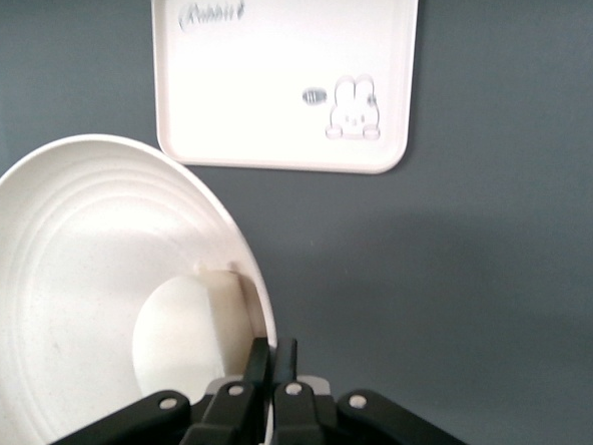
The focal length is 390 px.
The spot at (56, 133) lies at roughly 55.3 cm from the camera.
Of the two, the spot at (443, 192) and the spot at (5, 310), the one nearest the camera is the spot at (5, 310).
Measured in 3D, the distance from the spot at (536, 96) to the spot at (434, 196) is 12.9 cm.
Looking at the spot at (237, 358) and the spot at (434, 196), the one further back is the spot at (434, 196).
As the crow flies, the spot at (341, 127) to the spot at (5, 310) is 33.7 cm.
